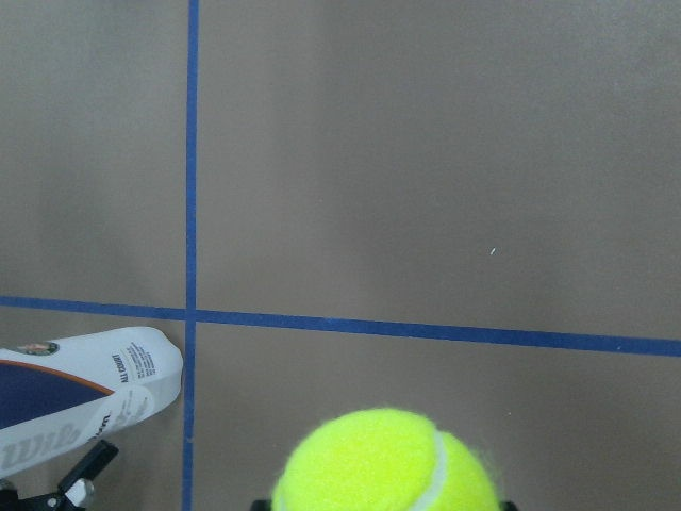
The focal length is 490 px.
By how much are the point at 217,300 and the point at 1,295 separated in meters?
0.252

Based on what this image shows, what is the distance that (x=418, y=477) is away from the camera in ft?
0.419

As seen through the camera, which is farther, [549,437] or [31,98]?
[31,98]

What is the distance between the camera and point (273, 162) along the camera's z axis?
0.387m

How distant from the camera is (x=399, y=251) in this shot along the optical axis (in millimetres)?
353

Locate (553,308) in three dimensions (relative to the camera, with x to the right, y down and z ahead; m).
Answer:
(0.138, 0.035, 0.318)

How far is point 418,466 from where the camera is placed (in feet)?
0.427

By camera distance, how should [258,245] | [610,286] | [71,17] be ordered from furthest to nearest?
1. [71,17]
2. [258,245]
3. [610,286]

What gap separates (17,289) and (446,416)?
422 millimetres

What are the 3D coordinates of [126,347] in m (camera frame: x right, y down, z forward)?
(-0.156, 0.068, 0.357)

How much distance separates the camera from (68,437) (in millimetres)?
297

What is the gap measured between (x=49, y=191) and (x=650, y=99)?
0.499 m

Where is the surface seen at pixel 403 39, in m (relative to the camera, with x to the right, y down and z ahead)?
(0.045, -0.154, 0.353)

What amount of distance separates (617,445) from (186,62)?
42.9 cm

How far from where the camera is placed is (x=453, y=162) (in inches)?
13.41

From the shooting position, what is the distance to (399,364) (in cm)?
35.1

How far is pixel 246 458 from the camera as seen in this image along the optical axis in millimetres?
392

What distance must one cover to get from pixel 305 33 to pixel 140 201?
0.657 feet

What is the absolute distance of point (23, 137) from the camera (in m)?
0.480

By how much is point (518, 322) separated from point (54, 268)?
413 millimetres

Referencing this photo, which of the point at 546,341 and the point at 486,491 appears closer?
the point at 486,491

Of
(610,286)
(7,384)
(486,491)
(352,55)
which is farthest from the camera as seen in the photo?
(352,55)

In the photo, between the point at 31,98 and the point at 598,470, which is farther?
the point at 31,98
